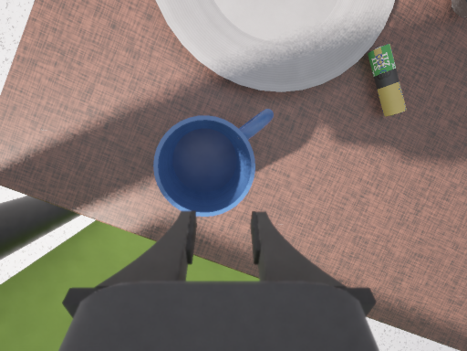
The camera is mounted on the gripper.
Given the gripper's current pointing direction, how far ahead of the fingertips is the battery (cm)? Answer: 17.5
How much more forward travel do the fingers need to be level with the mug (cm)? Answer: 13.1
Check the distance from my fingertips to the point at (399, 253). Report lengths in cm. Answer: 28.3
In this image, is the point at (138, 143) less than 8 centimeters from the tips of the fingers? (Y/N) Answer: N.
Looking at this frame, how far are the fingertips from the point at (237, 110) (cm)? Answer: 16.6
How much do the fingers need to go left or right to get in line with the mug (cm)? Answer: 2.0 to the left
